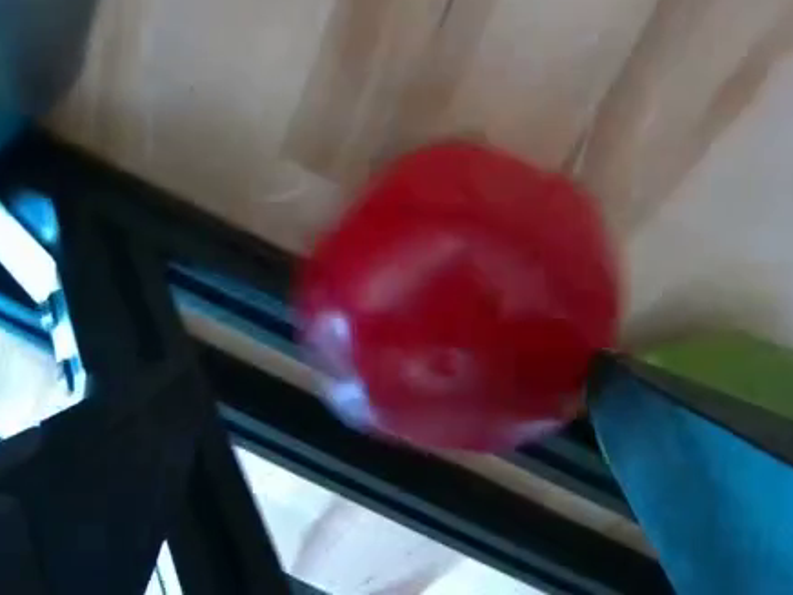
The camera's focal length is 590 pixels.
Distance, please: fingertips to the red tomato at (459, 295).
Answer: Measured from the fingertips, the red tomato at (459, 295) is 2.1 cm away.
